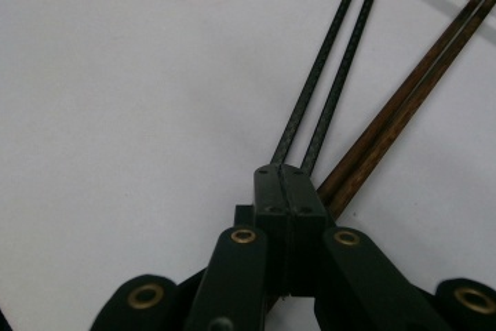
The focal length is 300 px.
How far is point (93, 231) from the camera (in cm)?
11.9
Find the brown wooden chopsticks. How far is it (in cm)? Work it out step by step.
Pixel: (404, 104)
Endpoints: (394, 94), (415, 109)
Size in the image = √((415 - 394)² + (109 - 94)²) = 26 px
Real size ≈ 1.1 cm
Distance from the camera = focal length × real size / size in the image = 300 × 1.1 / 26 = 12.7 cm
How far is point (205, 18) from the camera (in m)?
0.16
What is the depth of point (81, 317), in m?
0.11
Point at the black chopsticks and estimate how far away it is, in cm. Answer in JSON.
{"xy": [310, 84], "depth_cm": 13.6}
